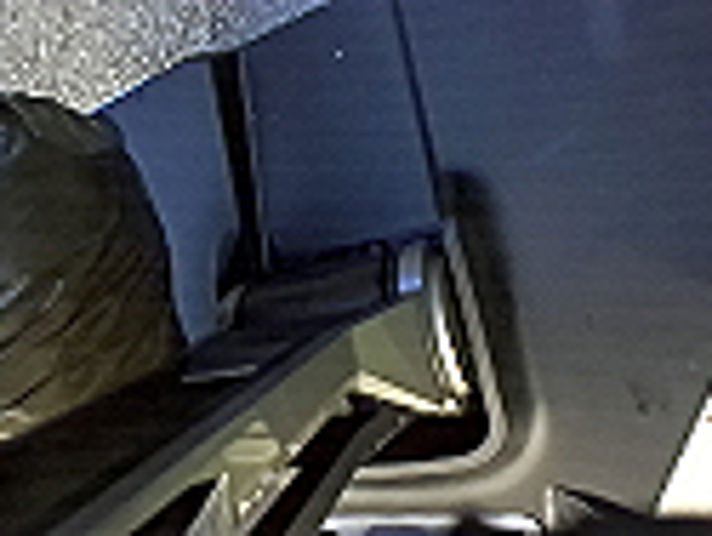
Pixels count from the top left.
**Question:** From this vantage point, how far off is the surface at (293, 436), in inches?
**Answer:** 8.6 in

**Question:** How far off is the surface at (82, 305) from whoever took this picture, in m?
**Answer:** 0.254 m

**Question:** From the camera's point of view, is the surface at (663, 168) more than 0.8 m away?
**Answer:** No

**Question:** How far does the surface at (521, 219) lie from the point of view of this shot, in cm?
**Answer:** 40.0 cm

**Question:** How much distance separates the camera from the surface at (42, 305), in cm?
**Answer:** 23.8 cm

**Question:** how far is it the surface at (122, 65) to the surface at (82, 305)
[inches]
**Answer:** 27.3 in

